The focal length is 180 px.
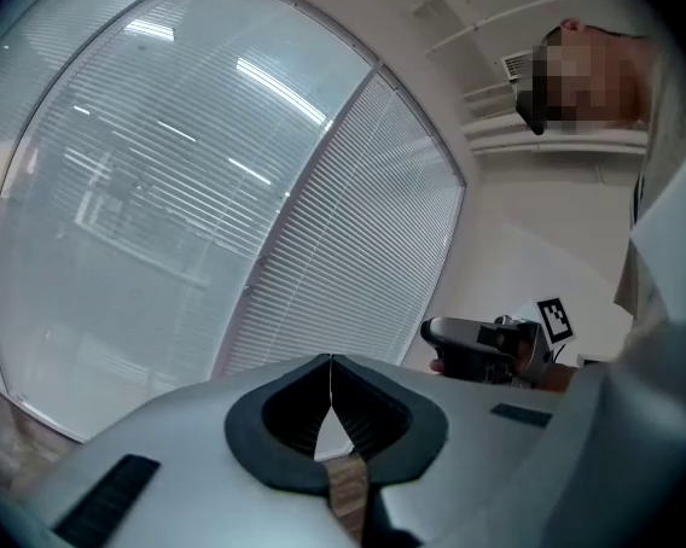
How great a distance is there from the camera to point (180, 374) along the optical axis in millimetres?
442

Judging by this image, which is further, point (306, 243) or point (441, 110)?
point (441, 110)

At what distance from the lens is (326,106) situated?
1.769ft

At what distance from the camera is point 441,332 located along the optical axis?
0.572 ft

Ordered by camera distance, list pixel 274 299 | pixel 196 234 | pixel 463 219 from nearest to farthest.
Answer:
1. pixel 196 234
2. pixel 274 299
3. pixel 463 219

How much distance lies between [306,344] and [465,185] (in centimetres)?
157.4

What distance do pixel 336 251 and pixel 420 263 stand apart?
0.590 m

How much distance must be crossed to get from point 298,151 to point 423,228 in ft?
2.559

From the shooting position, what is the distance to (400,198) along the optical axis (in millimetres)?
844

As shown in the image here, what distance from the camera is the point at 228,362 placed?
54.0cm

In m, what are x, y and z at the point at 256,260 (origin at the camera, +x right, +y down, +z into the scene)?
(-0.271, -0.043, 0.533)

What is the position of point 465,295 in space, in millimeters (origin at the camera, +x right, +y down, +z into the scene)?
(932, 167, 1257)

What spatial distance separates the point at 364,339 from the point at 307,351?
12.08 inches

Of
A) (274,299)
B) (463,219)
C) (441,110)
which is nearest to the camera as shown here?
(274,299)

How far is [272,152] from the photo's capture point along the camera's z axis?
485mm

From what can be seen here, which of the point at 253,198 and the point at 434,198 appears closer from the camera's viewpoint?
the point at 253,198

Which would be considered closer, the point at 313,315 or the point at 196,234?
the point at 196,234

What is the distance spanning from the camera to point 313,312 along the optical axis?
69.7 cm

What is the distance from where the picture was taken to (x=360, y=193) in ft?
2.330

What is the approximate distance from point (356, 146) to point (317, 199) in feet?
1.002

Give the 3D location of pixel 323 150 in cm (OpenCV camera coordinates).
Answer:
(-6.7, -45.0, 57.6)

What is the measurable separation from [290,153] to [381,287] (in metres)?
0.690

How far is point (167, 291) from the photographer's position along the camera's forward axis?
39.5cm
